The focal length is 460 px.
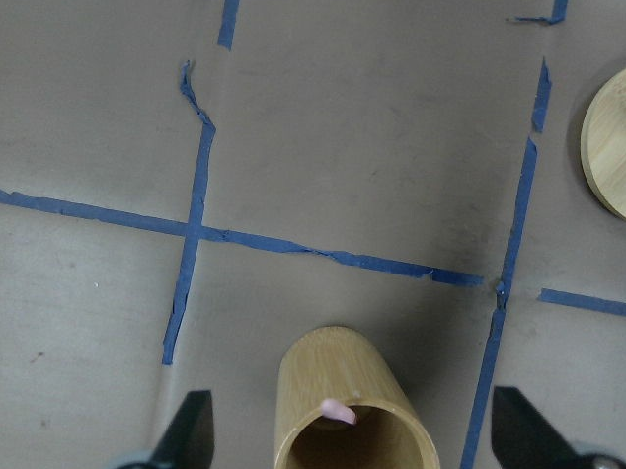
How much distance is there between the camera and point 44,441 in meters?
0.341

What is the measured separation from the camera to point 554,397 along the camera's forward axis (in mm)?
350

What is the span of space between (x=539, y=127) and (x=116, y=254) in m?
0.325

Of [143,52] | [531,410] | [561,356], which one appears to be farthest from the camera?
[561,356]

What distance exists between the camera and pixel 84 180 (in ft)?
1.080

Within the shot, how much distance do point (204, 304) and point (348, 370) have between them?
5.25 inches

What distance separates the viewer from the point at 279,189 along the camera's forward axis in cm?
33.3

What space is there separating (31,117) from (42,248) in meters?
0.093

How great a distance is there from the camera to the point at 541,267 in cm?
34.3

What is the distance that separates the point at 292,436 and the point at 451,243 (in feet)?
0.620

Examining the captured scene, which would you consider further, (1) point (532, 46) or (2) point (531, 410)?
(1) point (532, 46)

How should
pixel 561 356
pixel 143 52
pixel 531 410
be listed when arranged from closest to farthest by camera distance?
pixel 531 410 → pixel 143 52 → pixel 561 356

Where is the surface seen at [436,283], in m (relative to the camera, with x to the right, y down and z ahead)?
(0.093, 0.037, 0.341)

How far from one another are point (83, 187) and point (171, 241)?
7.3cm

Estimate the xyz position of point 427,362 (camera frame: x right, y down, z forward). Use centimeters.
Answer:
(8.6, 9.7, 34.5)

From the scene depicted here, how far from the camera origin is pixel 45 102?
325 millimetres

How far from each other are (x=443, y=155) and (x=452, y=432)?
8.32 inches

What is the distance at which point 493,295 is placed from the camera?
34.3 centimetres

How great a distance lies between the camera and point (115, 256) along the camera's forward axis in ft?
1.094

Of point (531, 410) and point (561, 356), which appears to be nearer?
point (531, 410)

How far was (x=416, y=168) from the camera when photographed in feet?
1.100

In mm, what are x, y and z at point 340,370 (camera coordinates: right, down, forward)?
(15, 75, 251)
